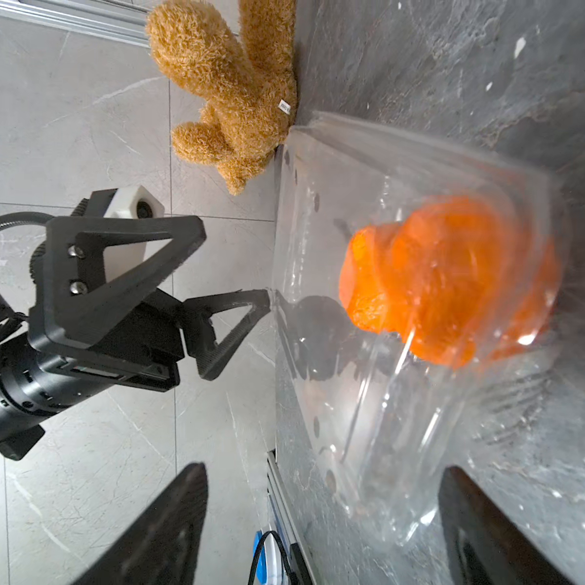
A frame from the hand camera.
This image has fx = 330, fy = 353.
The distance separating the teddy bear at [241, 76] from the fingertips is 382 millimetres.
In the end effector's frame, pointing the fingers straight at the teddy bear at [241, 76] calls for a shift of 95 millimetres to the left and 126 millimetres up.
